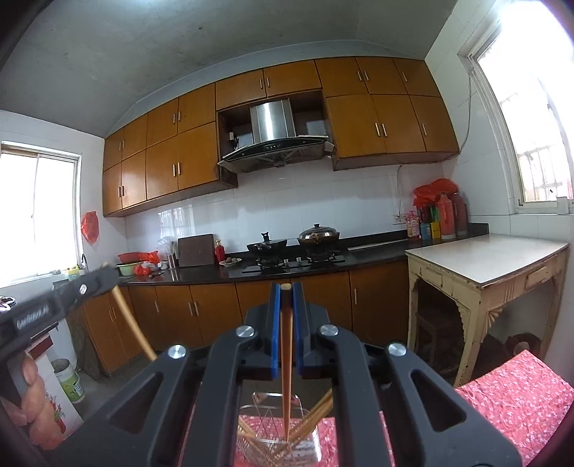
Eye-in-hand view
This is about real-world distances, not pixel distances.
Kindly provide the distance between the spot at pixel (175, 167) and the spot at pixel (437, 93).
Around 8.1 ft
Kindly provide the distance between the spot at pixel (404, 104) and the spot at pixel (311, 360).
Around 6.5 ft
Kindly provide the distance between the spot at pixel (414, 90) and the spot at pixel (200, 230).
Around 8.0 ft
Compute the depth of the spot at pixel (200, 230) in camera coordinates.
Around 6.9 ft
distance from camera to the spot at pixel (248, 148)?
Around 4.9 ft
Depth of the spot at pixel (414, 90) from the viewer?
Around 4.5 ft
